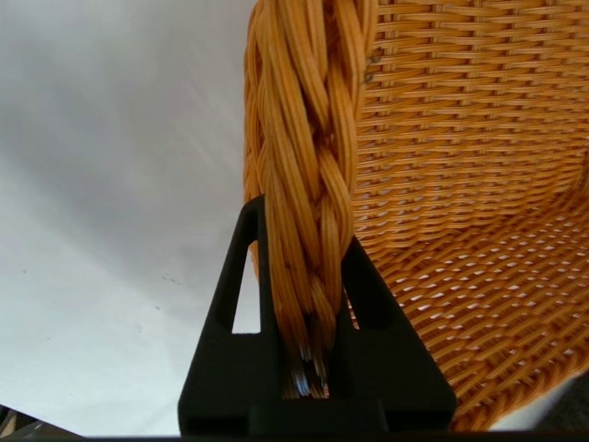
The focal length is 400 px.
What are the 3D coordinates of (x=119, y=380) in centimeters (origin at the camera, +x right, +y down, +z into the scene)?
(-10.4, 9.5, 22.5)

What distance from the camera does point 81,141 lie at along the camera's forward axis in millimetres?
165

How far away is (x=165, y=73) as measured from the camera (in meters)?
0.169

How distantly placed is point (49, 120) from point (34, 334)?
111 millimetres

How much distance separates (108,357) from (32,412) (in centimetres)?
5.3

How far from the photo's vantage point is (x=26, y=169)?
0.160 meters

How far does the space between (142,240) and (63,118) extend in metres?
0.068

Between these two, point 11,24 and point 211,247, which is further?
point 211,247

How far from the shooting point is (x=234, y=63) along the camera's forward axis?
0.585 ft

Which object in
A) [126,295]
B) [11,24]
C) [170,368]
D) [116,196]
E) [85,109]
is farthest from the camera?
[170,368]

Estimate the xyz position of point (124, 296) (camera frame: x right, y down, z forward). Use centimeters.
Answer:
(-9.1, 4.0, 20.4)

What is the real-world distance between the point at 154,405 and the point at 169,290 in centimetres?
8.7

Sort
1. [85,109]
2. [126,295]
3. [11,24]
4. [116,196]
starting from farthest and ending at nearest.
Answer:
[126,295] > [116,196] > [85,109] > [11,24]

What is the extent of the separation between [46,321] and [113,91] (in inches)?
4.75

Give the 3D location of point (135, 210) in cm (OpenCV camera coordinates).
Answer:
(-7.8, -0.5, 18.8)

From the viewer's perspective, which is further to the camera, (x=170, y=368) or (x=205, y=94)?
(x=170, y=368)

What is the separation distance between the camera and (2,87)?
0.476 ft

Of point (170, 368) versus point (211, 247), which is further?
point (170, 368)

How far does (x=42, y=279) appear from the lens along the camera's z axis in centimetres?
18.2

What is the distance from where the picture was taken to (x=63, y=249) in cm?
18.0

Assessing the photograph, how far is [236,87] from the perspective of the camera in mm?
184

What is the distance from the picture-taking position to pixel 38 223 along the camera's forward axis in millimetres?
171

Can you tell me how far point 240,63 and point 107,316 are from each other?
14.7cm
